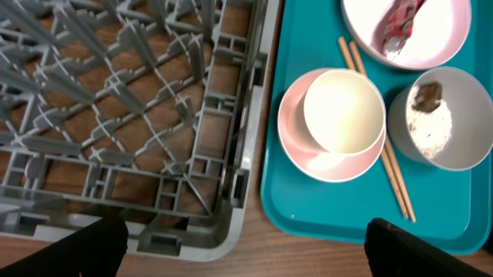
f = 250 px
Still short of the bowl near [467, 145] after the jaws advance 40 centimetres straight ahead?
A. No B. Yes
A
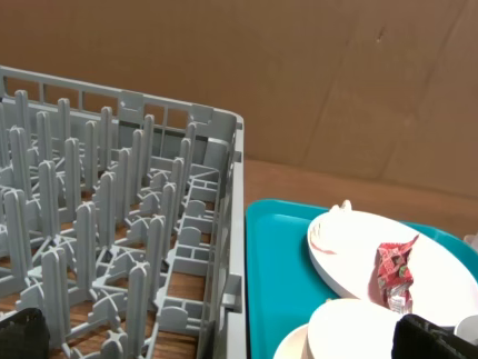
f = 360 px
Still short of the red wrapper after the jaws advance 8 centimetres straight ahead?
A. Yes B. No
A
